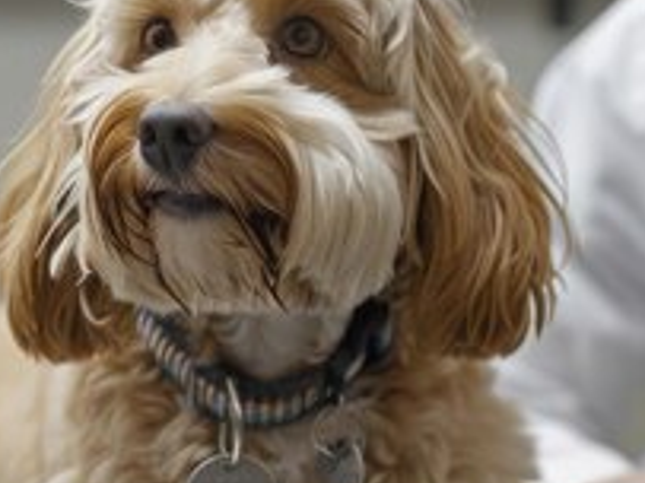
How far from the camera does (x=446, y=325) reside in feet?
3.39

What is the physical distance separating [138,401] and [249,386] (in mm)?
57

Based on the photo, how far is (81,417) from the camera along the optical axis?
1090 mm

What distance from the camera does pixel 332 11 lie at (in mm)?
1018

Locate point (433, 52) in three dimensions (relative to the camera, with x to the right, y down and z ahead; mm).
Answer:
(51, -87, 1046)

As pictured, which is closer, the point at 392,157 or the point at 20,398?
the point at 392,157

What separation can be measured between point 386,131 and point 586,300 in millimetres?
660

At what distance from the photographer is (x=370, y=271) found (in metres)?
1.00

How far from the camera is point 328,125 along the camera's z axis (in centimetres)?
97

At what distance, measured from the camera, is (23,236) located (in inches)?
40.9

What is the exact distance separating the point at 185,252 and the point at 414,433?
6.7 inches

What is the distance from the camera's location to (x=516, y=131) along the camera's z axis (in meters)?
1.07

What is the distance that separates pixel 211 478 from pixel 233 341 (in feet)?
0.22

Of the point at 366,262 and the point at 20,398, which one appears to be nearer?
the point at 366,262

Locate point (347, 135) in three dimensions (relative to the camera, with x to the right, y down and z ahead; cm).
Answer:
(1, -5, 98)

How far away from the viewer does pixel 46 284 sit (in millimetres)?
1046

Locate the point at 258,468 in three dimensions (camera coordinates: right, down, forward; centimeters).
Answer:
(-3, 10, 104)

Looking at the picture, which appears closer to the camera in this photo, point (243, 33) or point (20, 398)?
point (243, 33)

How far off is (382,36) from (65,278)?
0.59 feet

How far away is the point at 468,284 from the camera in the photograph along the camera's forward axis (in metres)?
1.02

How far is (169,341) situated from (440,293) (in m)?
0.13
